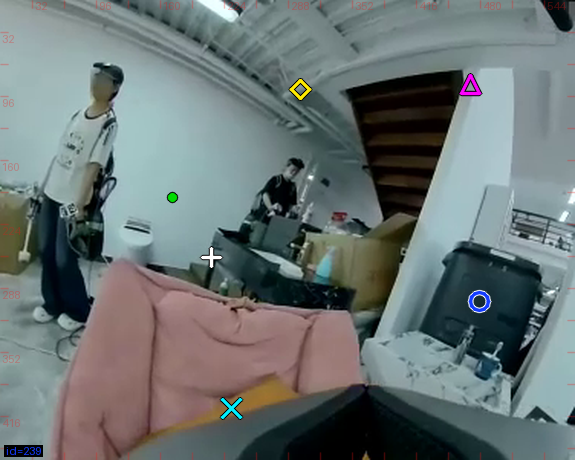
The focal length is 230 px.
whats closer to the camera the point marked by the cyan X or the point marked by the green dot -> the point marked by the cyan X
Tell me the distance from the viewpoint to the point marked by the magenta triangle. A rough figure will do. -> roughly 122 centimetres
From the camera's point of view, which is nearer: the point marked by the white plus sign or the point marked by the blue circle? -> the point marked by the blue circle
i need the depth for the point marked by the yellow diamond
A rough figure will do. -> roughly 267 centimetres
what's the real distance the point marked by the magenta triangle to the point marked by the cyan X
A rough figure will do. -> roughly 215 centimetres
